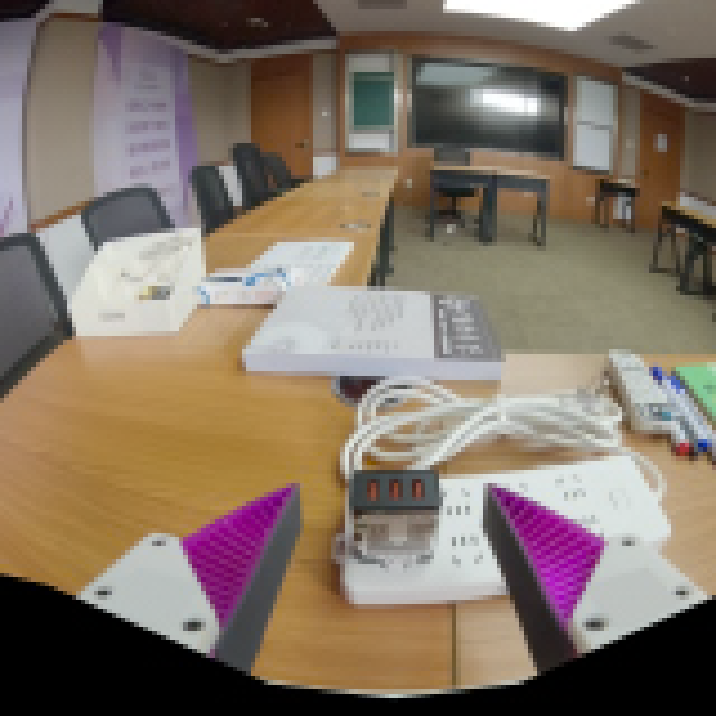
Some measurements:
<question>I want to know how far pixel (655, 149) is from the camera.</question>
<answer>about 4.15m</answer>
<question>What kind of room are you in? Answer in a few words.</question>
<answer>A meeting room</answer>
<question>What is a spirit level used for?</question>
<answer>A spirit level is used to check whether a surface is perfectly horizontal or vertical.</answer>
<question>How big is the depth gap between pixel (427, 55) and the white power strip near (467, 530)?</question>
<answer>about 3.83m</answer>
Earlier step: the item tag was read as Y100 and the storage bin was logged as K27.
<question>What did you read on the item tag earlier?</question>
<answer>The item tag read Y100.</answer>
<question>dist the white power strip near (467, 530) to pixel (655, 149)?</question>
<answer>about 6.93m</answer>
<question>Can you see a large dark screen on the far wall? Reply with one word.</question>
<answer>Yes</answer>
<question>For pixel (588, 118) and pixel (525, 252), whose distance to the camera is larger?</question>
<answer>pixel (588, 118)</answer>
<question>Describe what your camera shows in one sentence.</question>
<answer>A gripper is held over a wooden table with a white power strip, a coiled white cable, a thick book, a white box and some pens, with black chairs and a big screen in the background.</answer>
